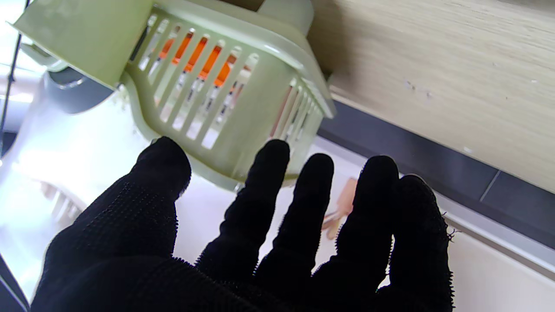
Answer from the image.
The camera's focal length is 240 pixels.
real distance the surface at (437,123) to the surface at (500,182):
0.217 meters.
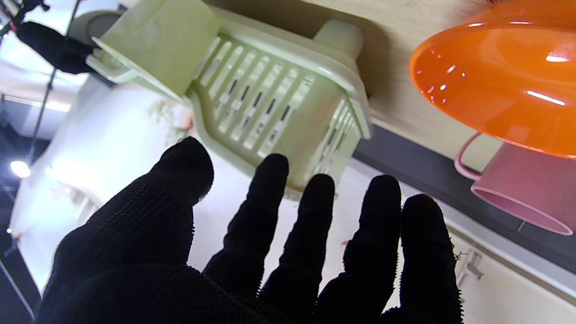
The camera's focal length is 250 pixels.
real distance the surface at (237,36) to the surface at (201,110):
0.098 meters.
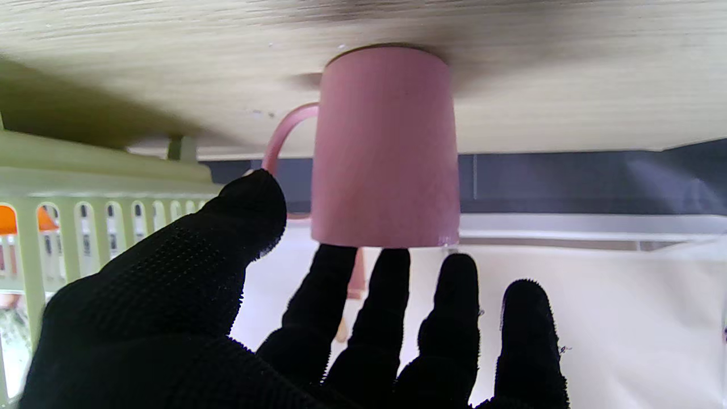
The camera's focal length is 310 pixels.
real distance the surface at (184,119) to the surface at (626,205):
0.547 meters.
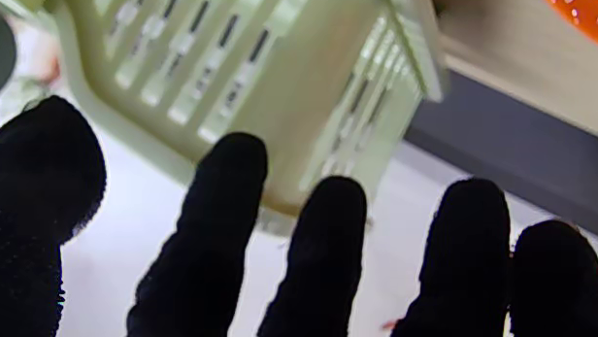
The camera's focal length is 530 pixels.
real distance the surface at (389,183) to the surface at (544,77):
0.236 meters.
